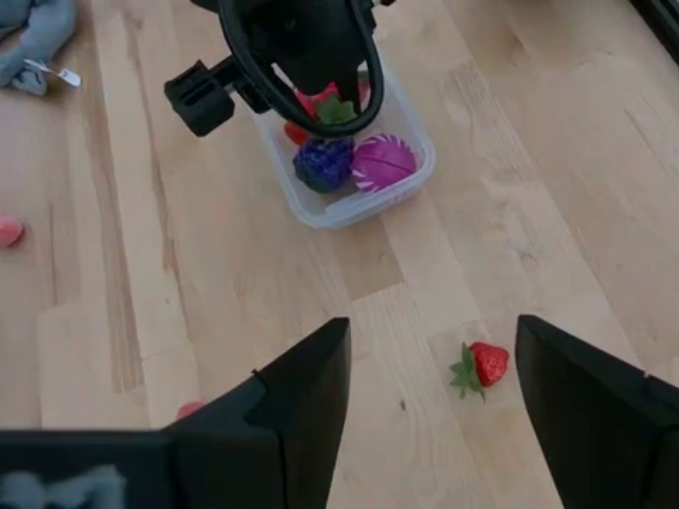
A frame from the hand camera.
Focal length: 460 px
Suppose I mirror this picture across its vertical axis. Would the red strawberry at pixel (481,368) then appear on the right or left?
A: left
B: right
A
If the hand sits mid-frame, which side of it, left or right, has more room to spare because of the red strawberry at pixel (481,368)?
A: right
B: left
B
